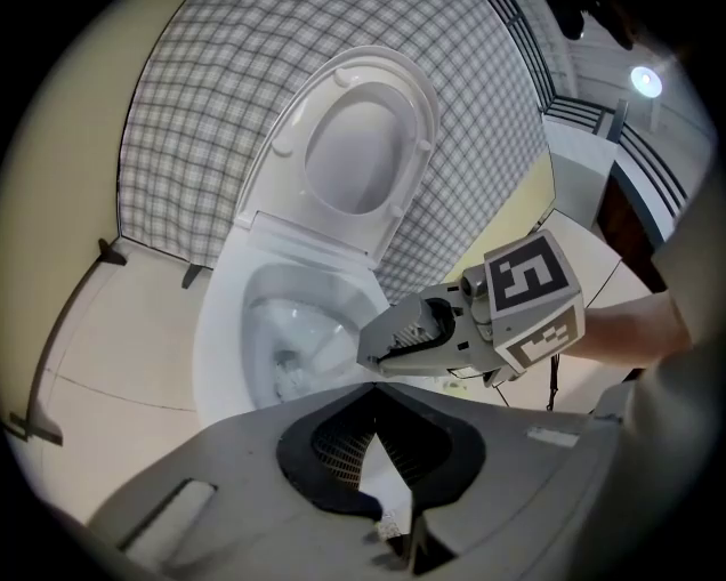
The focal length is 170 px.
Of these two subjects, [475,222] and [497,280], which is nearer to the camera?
[497,280]

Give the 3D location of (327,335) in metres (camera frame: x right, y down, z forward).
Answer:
(-0.100, 0.124, 0.463)

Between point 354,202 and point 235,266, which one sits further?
point 354,202

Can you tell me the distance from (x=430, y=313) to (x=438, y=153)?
78.0 centimetres

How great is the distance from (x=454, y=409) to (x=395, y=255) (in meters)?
0.905

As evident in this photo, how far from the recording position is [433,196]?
2.399ft

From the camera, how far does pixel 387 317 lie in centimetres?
18.9

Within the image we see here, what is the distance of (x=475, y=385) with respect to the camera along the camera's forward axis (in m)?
1.148

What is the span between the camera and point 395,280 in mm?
1071

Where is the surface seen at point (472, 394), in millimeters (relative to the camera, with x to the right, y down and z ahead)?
(829, 794, 1062)

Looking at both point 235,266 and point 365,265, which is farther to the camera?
point 365,265

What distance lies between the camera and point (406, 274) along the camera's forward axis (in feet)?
3.512

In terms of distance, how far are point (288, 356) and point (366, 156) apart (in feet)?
1.910

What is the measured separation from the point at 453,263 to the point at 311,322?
3.637 feet

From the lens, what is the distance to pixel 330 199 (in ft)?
1.293

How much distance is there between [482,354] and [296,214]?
0.398 meters

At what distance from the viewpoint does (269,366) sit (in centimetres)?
40.8

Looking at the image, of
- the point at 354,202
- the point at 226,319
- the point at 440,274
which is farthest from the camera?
the point at 440,274

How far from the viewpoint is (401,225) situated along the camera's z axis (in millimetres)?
790

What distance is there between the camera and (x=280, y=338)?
0.415m

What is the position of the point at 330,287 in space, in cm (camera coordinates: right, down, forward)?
(-7.9, -0.8, 41.5)

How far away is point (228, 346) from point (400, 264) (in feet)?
3.064

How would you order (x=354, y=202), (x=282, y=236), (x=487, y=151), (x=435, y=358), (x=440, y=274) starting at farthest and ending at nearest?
(x=440, y=274), (x=487, y=151), (x=354, y=202), (x=282, y=236), (x=435, y=358)
